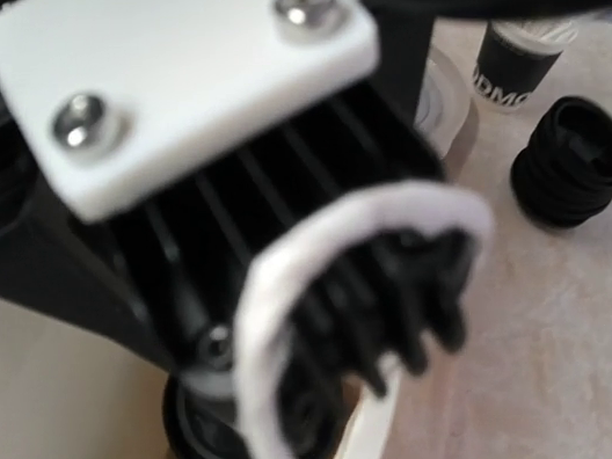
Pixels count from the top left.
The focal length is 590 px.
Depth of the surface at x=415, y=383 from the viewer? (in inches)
approx. 17.1in
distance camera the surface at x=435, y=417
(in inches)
approx. 16.6in
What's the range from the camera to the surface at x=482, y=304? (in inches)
approx. 18.8in
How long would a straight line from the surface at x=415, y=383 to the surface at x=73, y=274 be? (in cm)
approx. 35.3cm
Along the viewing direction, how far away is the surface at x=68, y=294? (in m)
approx. 0.127m
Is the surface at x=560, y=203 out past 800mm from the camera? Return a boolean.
false
